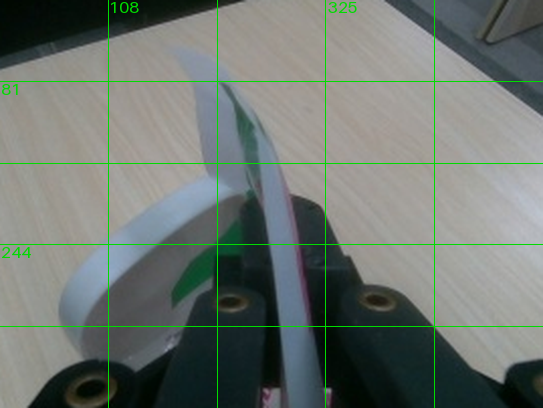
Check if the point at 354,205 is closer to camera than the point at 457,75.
yes
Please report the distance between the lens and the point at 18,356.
about 0.259 metres
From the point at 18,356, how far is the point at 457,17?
about 1.848 metres
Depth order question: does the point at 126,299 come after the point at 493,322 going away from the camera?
no
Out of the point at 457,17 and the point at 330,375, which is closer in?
the point at 330,375
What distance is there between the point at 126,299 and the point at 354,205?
about 0.262 metres
